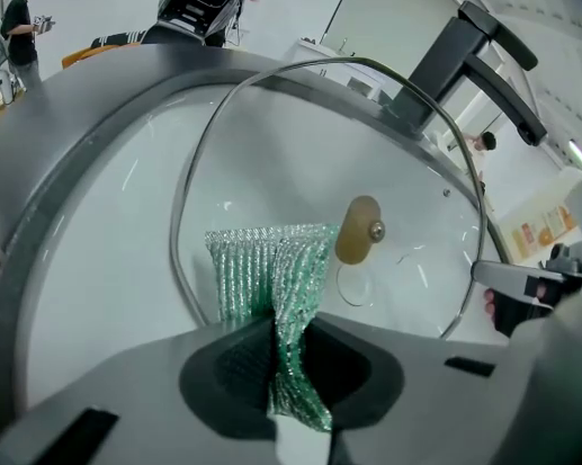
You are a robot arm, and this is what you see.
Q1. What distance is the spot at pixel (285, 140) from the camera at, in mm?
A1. 135 millimeters

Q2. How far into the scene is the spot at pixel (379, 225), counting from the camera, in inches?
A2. 6 inches

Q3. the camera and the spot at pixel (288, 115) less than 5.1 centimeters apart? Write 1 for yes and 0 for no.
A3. 0

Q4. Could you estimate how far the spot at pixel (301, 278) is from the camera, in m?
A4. 0.09 meters

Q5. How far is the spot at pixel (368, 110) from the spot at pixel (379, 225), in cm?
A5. 11 centimeters

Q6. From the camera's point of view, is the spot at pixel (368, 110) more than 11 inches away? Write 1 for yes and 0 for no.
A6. 0

